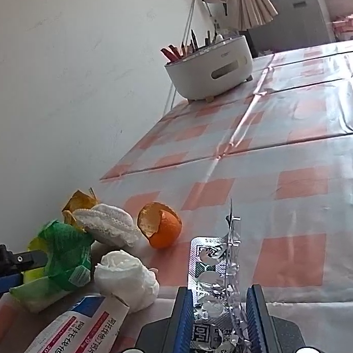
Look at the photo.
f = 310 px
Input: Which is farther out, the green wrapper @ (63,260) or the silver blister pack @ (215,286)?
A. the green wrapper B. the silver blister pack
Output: A
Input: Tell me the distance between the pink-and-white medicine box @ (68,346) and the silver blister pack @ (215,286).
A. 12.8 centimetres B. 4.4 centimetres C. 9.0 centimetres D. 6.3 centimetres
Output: A
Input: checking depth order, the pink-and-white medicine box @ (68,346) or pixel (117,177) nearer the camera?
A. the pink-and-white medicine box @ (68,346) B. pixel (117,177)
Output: A
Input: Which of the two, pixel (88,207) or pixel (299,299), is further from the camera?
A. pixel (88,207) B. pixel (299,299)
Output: A
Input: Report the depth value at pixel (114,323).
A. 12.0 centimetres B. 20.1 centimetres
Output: B
